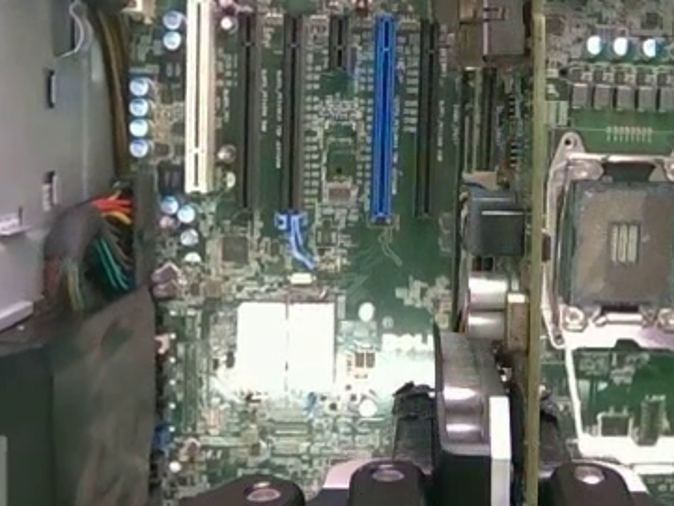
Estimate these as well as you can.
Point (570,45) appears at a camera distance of 324 mm.
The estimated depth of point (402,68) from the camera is 330 mm.
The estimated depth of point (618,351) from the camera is 343 mm.
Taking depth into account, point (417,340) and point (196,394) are 106 mm apart.
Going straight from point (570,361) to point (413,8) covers 175 mm.
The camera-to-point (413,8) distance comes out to 327 mm.
